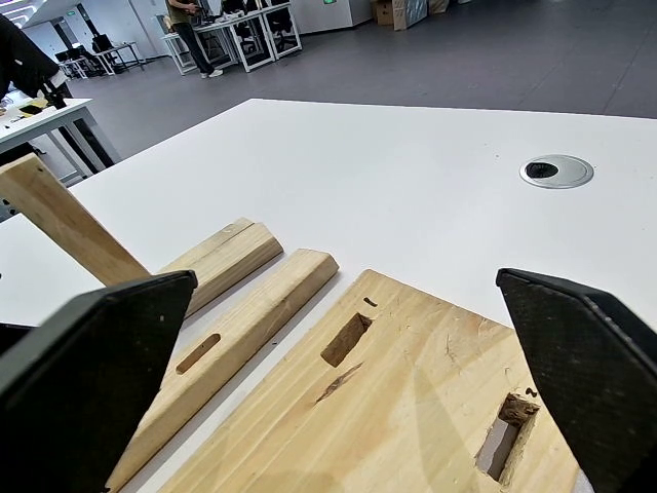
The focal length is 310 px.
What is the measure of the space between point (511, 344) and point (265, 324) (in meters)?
0.151

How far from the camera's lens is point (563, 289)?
0.069m

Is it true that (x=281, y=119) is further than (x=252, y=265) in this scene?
Yes

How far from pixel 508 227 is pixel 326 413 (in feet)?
0.653

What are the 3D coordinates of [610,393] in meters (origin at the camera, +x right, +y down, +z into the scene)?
(0.052, 0.025, 0.060)

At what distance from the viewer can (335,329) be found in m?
0.187

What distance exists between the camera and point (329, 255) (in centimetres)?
24.8

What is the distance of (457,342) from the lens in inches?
6.32

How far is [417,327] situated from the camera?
173 mm

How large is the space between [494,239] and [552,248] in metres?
0.038

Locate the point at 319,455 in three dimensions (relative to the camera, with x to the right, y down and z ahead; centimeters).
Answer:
(-0.9, 8.6, 13.9)

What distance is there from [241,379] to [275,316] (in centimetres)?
4.6

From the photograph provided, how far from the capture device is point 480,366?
148 mm

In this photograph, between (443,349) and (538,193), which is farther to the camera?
(538,193)

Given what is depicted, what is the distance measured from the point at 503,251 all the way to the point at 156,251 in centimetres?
35.0

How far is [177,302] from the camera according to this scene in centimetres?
8.6

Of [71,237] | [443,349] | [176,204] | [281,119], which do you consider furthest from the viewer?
[281,119]

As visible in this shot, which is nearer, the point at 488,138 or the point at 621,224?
the point at 621,224

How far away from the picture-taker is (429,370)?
0.154m

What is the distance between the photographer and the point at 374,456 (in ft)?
0.437

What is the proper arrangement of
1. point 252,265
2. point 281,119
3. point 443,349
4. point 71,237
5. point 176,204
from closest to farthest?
1. point 443,349
2. point 71,237
3. point 252,265
4. point 176,204
5. point 281,119

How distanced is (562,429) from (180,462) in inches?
7.53

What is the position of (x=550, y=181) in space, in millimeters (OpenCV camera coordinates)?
(186, -71, 277)
